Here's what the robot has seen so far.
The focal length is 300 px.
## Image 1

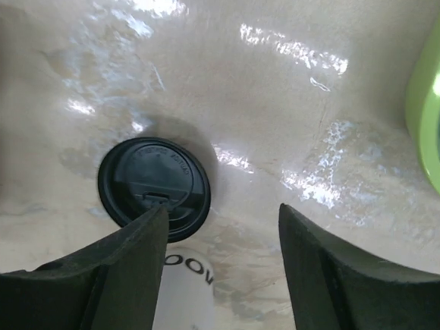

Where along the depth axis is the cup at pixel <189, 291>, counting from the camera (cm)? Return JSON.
{"value_cm": 23}
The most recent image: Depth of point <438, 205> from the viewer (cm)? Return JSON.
{"value_cm": 24}
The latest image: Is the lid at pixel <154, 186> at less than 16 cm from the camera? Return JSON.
{"value": false}
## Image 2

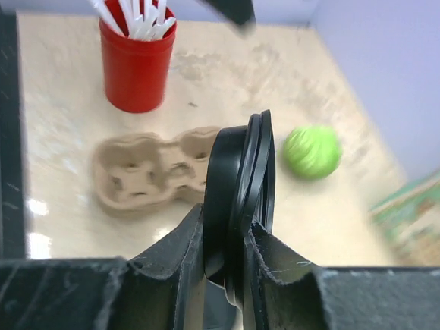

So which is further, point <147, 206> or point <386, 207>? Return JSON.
{"value": "point <386, 207>"}
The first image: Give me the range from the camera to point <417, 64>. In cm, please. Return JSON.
{"value_cm": 20}
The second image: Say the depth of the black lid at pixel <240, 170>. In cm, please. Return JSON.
{"value_cm": 11}
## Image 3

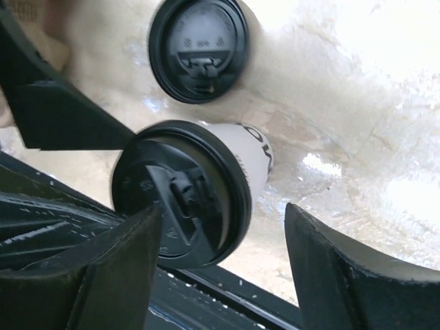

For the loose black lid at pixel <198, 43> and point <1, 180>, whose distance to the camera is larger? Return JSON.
{"value": "loose black lid at pixel <198, 43>"}
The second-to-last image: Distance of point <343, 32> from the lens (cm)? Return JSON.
{"value_cm": 75}
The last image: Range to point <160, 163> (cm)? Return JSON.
{"value_cm": 16}
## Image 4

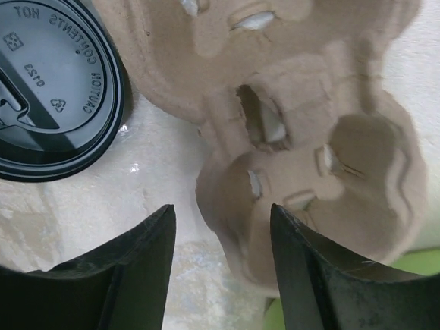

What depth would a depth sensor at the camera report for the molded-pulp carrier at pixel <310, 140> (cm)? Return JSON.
{"value_cm": 12}
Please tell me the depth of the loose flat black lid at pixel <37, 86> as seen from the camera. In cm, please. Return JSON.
{"value_cm": 14}
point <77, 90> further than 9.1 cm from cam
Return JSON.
{"value": true}
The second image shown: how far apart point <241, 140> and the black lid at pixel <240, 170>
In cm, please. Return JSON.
{"value_cm": 2}
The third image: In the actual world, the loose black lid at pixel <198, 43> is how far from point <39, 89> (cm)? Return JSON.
{"value_cm": 13}
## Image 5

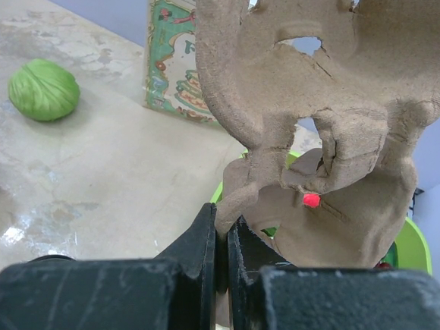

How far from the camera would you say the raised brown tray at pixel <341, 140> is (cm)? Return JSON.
{"value_cm": 9}
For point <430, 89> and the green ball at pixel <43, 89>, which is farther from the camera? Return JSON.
{"value": "green ball at pixel <43, 89>"}
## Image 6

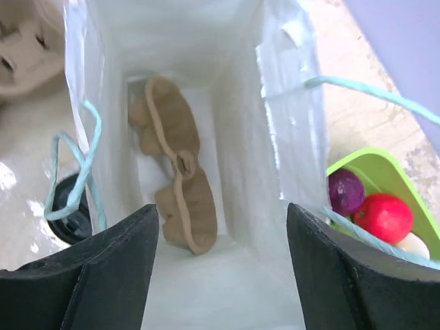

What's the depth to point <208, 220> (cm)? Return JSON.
{"value_cm": 36}
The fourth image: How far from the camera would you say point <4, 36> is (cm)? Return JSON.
{"value_cm": 13}
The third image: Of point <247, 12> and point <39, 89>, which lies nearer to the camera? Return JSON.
{"value": "point <39, 89>"}
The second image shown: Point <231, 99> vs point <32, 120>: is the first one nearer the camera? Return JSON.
{"value": false}
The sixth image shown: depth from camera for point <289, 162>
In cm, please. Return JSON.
{"value_cm": 20}
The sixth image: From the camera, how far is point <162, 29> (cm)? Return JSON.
{"value_cm": 23}
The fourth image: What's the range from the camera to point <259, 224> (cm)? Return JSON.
{"value_cm": 19}
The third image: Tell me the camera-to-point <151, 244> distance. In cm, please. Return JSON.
{"value_cm": 13}
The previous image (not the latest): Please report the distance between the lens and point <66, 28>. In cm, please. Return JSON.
{"value_cm": 65}
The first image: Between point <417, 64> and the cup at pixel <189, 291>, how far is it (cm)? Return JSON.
{"value_cm": 23}
